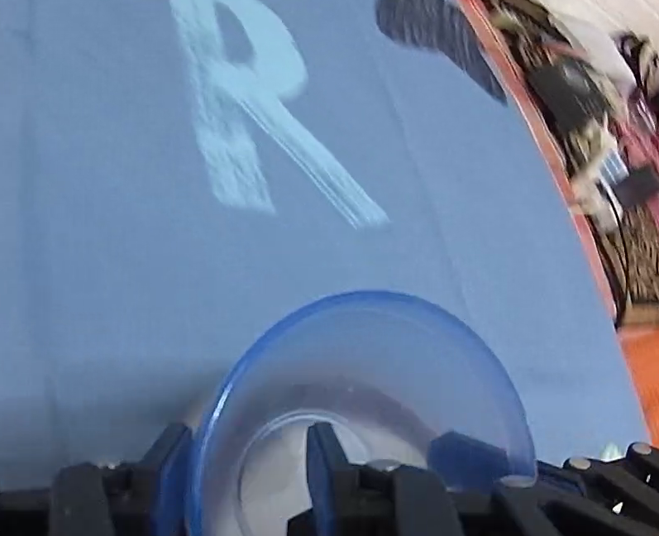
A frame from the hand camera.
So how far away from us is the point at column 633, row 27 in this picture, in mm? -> 1112 millimetres
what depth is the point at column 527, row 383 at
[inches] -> 14.7 inches
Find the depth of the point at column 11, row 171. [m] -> 0.242 metres
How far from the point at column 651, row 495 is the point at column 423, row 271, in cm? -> 21.3 centimetres
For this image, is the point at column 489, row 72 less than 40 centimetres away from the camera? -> no
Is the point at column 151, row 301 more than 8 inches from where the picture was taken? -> yes
